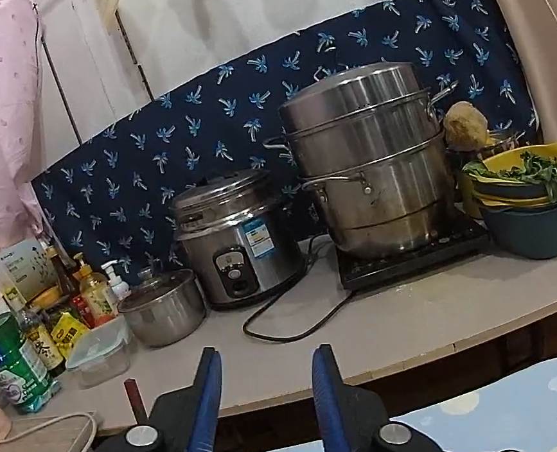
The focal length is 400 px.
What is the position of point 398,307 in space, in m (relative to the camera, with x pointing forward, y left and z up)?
(0.599, -0.190, -0.126)

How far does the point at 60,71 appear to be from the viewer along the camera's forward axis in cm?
109.4

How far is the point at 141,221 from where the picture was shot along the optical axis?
1118mm

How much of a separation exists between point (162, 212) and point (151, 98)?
13.61 inches

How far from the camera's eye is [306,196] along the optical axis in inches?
41.98

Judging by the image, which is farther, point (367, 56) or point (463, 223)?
point (367, 56)

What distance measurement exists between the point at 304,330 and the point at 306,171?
0.282 metres

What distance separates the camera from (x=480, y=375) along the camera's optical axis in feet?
1.944

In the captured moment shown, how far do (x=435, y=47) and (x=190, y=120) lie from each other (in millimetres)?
659

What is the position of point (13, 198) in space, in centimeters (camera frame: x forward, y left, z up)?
(98.2, 77.5, 9.9)

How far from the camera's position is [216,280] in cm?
80.8

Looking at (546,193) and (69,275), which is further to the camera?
(69,275)

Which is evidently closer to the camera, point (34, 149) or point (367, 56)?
point (367, 56)

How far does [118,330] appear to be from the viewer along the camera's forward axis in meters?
0.790

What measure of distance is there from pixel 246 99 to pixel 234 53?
19.4 centimetres

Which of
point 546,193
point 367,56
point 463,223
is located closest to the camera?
point 546,193

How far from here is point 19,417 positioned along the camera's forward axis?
65.7cm

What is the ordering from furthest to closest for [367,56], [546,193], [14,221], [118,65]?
[118,65] > [14,221] > [367,56] > [546,193]

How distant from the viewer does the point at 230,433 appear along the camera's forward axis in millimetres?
544

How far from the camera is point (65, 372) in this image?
32.97 inches

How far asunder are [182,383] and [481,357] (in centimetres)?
51.0

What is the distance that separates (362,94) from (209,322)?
1.805ft

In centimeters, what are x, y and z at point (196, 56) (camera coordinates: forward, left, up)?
(106.4, 23.2, 49.5)
